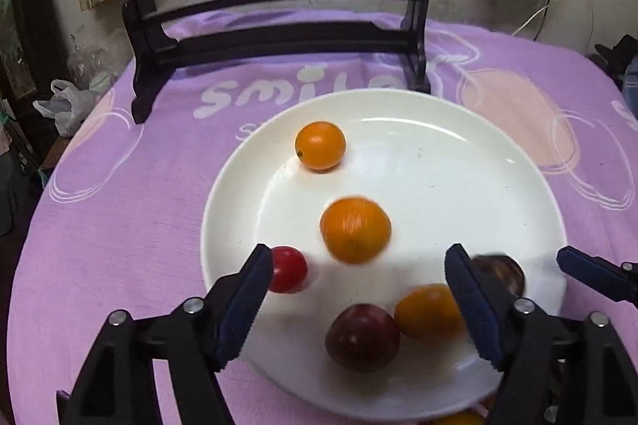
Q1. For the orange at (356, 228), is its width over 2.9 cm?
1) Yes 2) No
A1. 1)

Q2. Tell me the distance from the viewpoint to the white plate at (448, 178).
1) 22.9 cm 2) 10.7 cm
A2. 1)

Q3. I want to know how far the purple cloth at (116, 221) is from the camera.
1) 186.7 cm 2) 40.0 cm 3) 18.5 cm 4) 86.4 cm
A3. 3)

